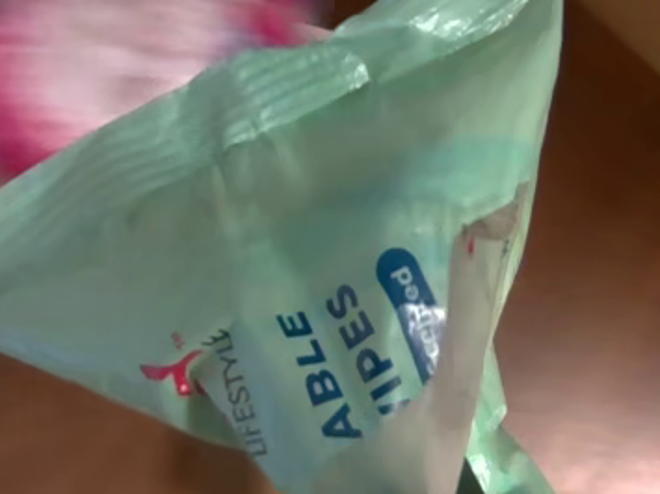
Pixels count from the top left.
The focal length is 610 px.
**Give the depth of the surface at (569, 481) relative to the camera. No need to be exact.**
27cm

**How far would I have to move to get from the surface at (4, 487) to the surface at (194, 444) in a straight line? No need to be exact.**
7cm

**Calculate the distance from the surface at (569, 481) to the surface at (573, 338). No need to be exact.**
7cm

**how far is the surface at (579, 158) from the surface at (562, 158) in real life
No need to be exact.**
1cm

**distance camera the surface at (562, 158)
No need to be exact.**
30cm

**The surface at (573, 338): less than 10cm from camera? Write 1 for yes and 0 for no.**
0

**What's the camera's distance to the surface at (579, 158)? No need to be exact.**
30cm

